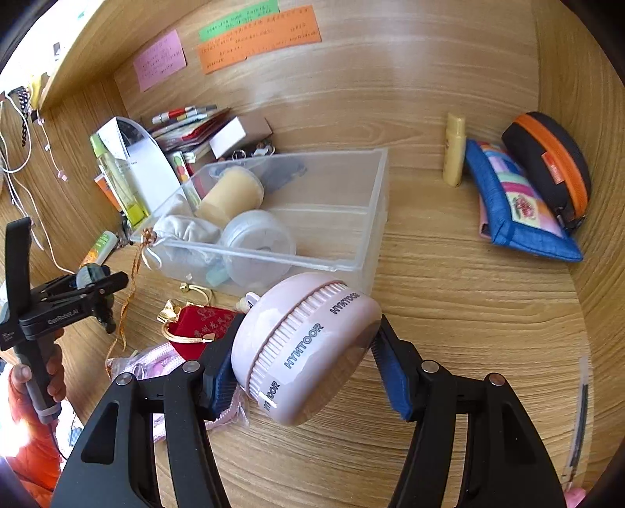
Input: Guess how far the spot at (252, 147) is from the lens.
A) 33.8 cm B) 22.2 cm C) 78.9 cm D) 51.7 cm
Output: A
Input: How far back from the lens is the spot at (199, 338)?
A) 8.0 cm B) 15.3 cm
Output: B
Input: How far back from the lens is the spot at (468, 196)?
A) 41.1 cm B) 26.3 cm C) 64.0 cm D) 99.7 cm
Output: B
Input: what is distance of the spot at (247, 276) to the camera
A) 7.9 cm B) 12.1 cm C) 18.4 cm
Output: C
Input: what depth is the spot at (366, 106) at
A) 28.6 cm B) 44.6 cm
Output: A
